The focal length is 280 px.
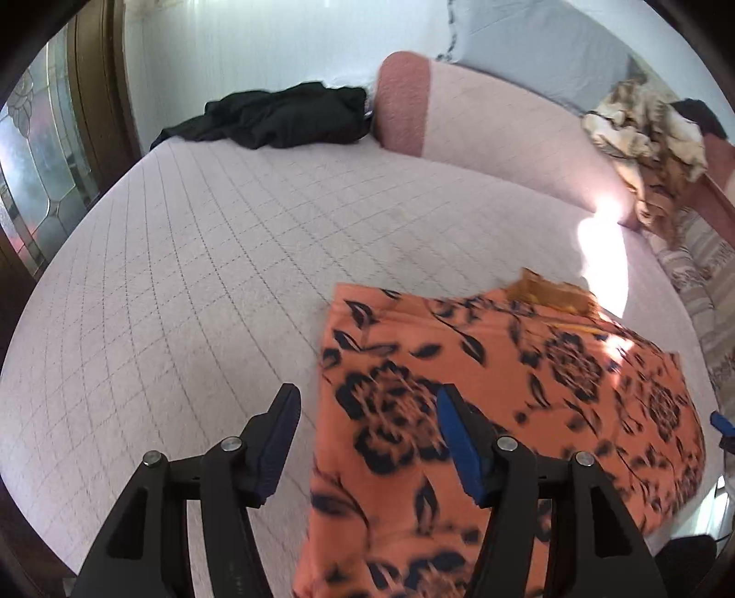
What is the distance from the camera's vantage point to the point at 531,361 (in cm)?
20.0

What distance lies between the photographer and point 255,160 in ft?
1.219

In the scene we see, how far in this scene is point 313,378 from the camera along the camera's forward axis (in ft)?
0.640

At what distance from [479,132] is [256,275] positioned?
50.0 cm

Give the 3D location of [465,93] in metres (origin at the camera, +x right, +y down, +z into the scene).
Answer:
(0.194, -0.435, 0.400)

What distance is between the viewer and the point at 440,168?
0.447 metres

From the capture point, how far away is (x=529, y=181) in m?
0.489

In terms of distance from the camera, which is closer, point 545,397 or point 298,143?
point 545,397

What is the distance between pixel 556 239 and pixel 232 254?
0.460 metres

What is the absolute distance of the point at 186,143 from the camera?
0.404m

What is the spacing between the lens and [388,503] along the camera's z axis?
0.129 m

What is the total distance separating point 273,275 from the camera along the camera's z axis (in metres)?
0.248

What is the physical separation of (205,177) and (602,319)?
1.910 feet

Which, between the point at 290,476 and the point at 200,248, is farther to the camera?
the point at 200,248

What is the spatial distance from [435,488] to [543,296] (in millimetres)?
219

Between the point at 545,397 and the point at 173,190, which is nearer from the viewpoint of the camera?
the point at 545,397

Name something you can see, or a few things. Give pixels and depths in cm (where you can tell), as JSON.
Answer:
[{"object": "quilted pinkish bed", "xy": [207, 258], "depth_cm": 25.3}, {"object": "pink bolster", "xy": [404, 101], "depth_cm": 42.4}, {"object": "wood-framed window", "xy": [42, 152]}, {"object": "black garment", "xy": [276, 115], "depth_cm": 35.9}, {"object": "beige crumpled cloth", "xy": [643, 129]}]

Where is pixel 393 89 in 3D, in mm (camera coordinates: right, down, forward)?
(53, -443, 421)
